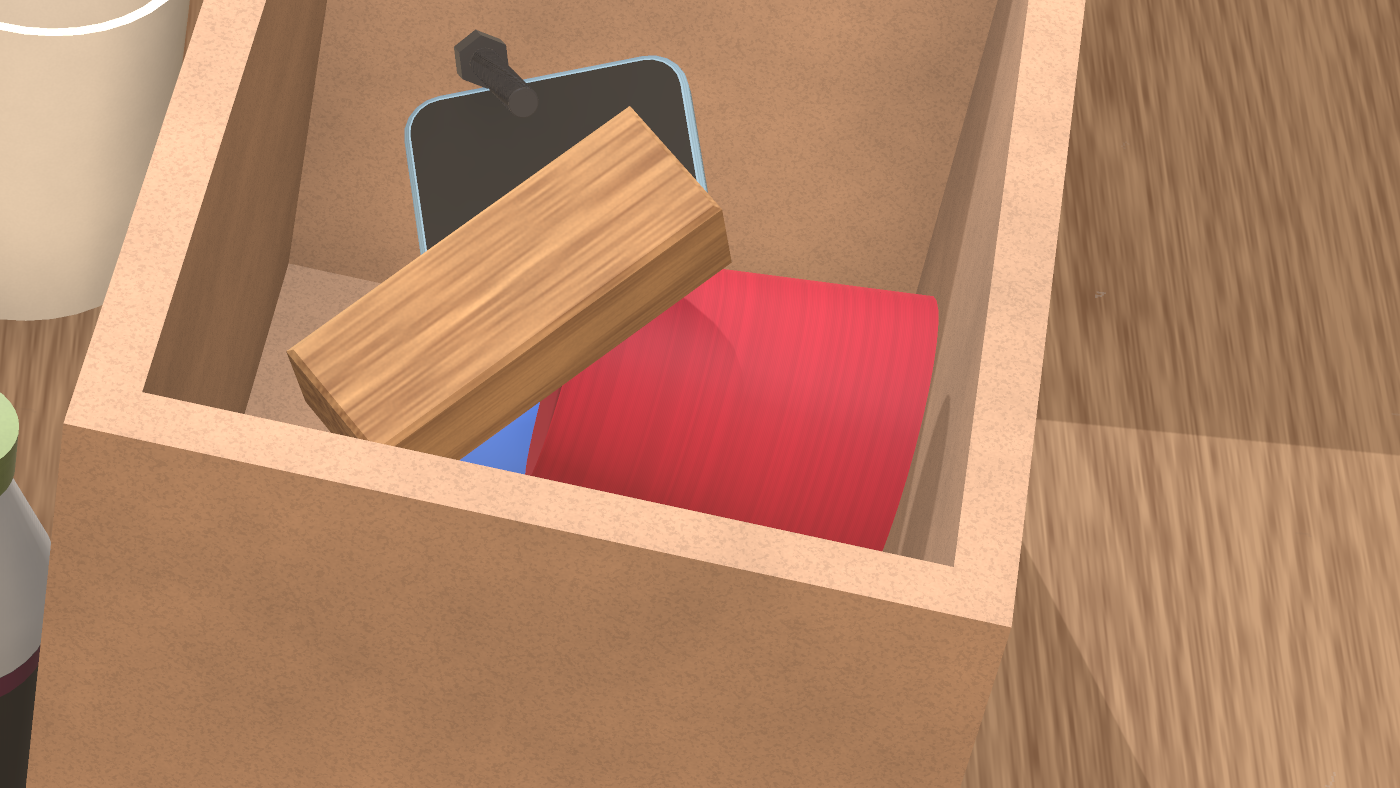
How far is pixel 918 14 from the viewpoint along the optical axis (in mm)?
1234

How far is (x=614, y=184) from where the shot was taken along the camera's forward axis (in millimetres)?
1059

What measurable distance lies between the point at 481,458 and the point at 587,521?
0.155 meters

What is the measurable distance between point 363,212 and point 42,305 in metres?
0.092

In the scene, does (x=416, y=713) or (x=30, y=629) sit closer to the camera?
(x=416, y=713)

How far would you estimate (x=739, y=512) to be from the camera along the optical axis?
1.080 meters

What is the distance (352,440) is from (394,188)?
1.077ft

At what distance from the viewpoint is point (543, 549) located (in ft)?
3.202

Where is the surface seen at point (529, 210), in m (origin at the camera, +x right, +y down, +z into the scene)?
(-0.038, -0.041, 1.058)

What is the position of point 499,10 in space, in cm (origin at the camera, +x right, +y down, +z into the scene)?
(-5.3, -10.2, 125.2)

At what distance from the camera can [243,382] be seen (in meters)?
1.253

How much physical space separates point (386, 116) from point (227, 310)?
0.480 ft

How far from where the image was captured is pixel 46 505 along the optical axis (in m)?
1.250

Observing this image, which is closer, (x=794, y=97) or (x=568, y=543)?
(x=568, y=543)

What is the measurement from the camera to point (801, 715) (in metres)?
1.001

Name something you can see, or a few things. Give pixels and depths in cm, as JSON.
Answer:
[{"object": "bolt", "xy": [493, 72], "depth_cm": 119.5}, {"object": "cup", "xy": [755, 407], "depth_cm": 107.4}]

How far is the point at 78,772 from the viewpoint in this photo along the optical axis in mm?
1045
